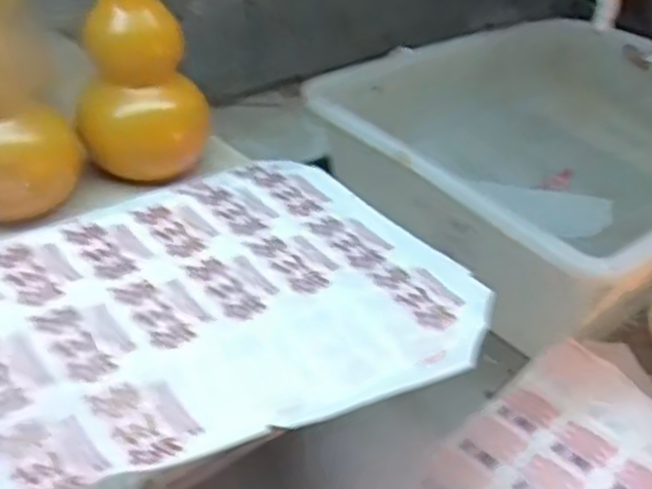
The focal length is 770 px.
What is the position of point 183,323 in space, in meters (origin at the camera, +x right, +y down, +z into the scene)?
(-0.092, 0.052, 0.510)

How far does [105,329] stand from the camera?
19.73 inches

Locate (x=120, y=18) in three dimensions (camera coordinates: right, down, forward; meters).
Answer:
(-0.146, -0.162, 0.587)

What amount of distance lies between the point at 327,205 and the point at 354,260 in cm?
7.9

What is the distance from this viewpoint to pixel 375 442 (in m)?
0.574

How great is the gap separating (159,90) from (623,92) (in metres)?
0.589

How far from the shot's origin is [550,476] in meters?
0.567

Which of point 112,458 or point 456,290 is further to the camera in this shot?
point 456,290

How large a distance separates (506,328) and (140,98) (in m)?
0.369

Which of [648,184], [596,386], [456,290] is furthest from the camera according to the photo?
[648,184]

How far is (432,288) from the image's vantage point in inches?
21.74

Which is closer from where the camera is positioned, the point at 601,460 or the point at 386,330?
the point at 386,330

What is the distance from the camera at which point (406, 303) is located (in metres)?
0.538

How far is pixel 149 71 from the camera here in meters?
0.610

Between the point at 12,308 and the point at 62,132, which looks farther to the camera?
the point at 62,132

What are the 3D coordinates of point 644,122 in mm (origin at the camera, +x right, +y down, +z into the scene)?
(372, -143, 885)

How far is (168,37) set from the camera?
60.9cm

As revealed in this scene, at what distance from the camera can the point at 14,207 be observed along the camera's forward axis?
570 millimetres

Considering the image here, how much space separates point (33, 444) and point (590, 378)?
42.9 centimetres

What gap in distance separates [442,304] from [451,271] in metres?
0.040

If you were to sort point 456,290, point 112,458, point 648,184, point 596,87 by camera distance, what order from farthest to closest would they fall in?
point 596,87 > point 648,184 > point 456,290 > point 112,458

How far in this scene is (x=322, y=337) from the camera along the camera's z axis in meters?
0.505

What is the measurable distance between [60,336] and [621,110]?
0.703 m
